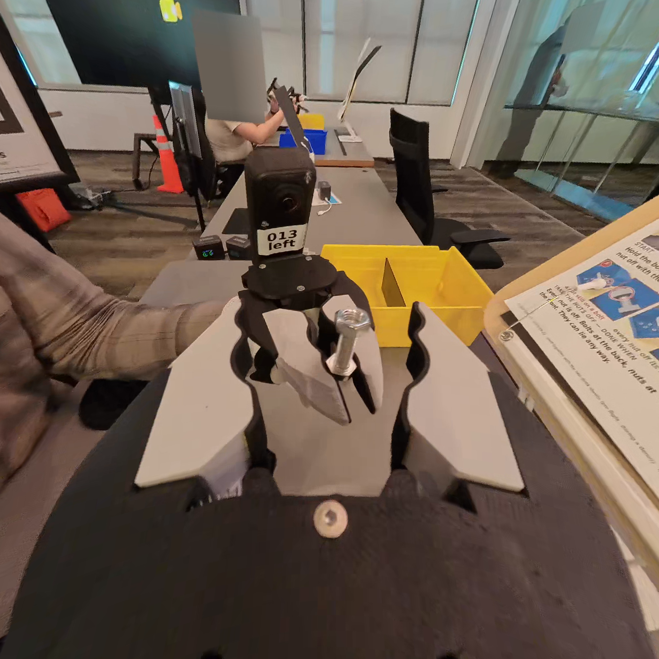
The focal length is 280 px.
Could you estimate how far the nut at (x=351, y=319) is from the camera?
That's 14.2 cm.
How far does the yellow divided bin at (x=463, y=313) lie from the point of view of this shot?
44.2 cm, roughly.
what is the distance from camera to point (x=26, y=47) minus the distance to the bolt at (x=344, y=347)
by 345.2 cm
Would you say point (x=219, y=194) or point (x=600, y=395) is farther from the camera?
point (x=219, y=194)
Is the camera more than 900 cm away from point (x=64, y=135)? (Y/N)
N.
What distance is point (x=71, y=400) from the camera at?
Depth: 40.3 cm.
